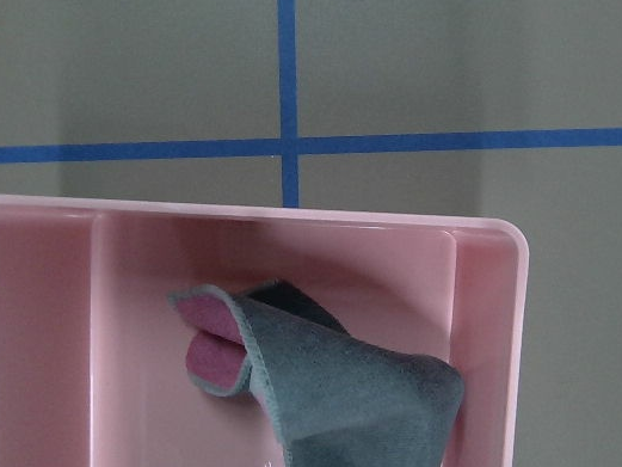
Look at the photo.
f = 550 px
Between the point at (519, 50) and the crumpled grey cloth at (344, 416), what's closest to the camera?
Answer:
crumpled grey cloth at (344, 416)
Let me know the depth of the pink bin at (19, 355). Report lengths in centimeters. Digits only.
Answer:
28.4
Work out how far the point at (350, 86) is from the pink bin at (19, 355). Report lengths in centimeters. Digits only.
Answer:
23.0
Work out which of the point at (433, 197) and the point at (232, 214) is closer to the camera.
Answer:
point at (232, 214)
